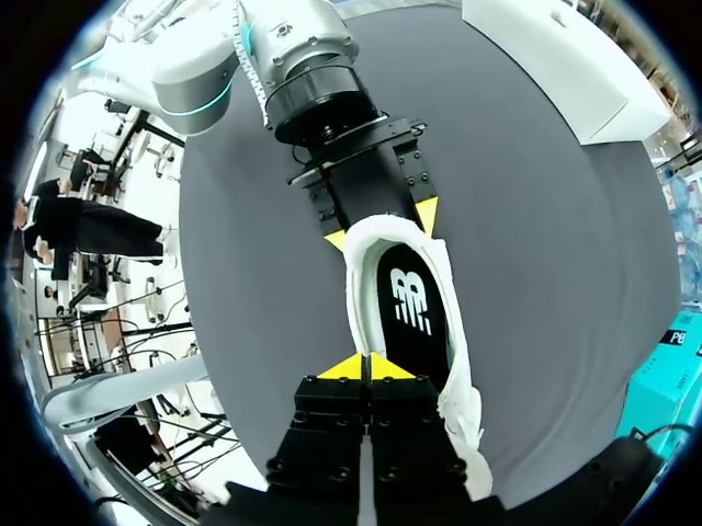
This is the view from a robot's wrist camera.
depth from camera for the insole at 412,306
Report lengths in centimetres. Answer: 19 cm
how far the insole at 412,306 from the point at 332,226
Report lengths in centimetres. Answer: 10 cm
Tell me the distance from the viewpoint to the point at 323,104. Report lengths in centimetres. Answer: 11 cm
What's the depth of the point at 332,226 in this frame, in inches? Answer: 8 in
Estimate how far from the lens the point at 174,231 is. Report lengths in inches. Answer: 53 in
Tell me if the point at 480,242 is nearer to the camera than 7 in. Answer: no
